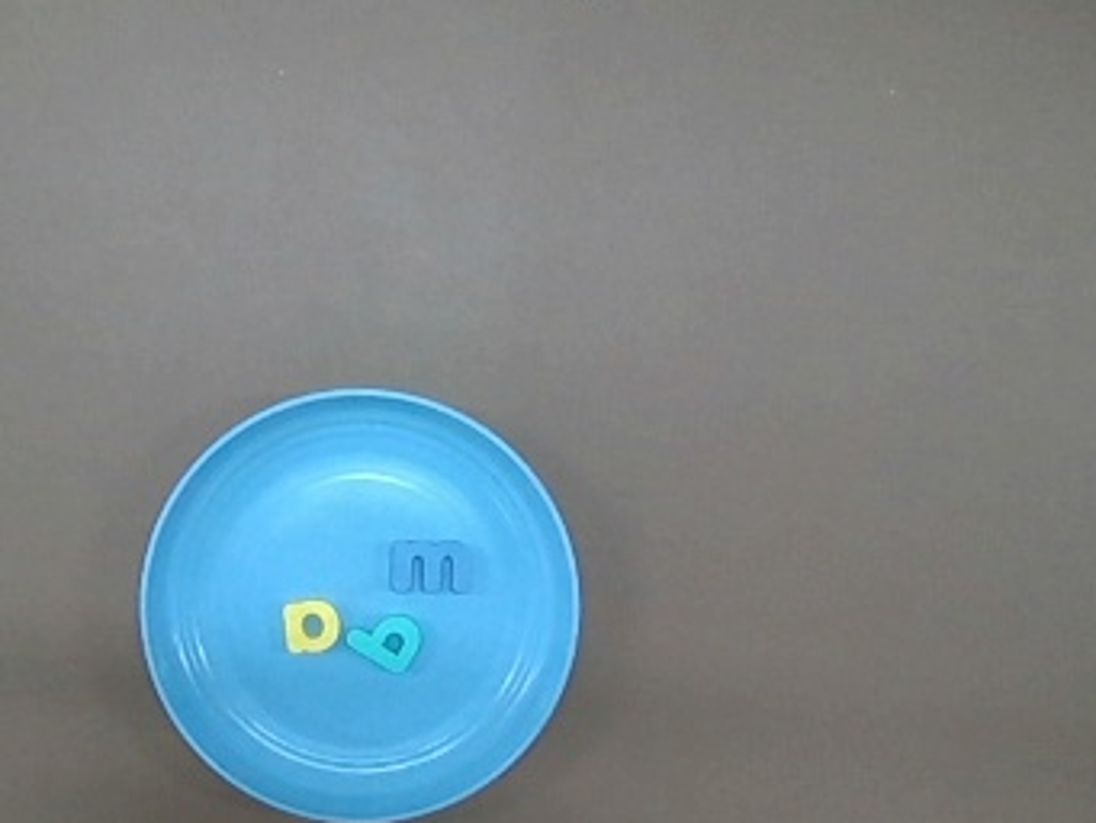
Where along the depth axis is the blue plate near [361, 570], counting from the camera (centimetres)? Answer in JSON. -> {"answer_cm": 58.0}
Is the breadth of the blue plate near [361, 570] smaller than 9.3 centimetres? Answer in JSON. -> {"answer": false}
